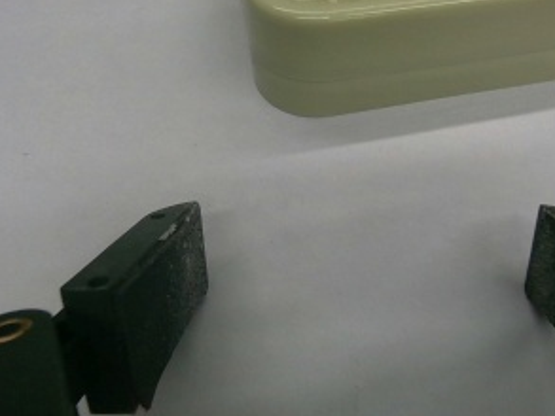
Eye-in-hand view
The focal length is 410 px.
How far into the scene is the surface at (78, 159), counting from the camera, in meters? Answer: 0.124 m or so.
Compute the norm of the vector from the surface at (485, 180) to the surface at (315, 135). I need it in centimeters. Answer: Just about 5.0 cm.
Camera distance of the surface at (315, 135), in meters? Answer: About 0.121 m from the camera.
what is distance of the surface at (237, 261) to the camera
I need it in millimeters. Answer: Roughly 104 mm from the viewpoint.
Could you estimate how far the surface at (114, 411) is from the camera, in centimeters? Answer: Approximately 6.7 cm.
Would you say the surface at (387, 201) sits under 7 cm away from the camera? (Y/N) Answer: N.
